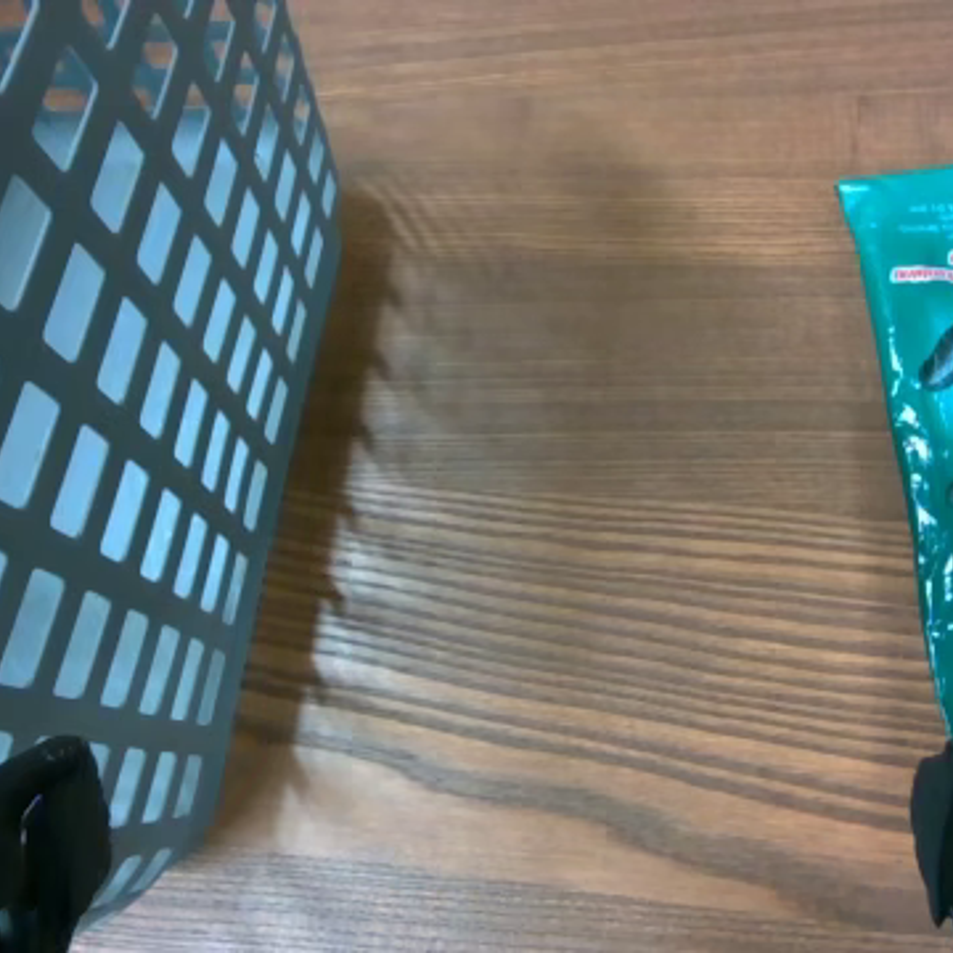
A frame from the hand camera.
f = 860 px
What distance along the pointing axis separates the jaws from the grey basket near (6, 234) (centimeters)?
roughly 11.0 cm
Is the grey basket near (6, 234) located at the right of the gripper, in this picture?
no
